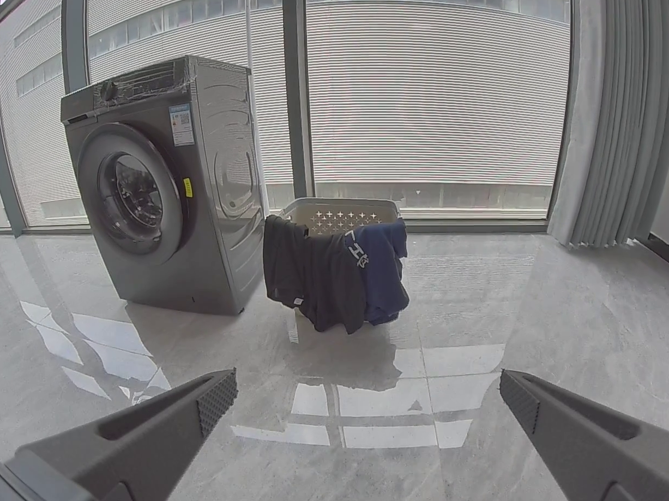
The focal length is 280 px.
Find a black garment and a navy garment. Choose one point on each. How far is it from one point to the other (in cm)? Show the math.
Black garment: pixel (311, 273), depth ≈ 79.7 cm
Navy garment: pixel (380, 244), depth ≈ 74.3 cm
Offset in the image plane ≈ 20.9 cm
Depth offset = 79.7 − 74.3 = 5.4 cm
Distance = √(offset in the image plane² + depth offset²) = √(20.9² + 5.4²) = 21.6 cm
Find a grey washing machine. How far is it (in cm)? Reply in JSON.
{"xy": [162, 140], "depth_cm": 67.0}
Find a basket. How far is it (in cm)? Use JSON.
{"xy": [325, 215], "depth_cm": 102.8}
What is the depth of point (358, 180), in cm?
153.1
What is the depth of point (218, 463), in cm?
47.7
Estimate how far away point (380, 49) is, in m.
1.245
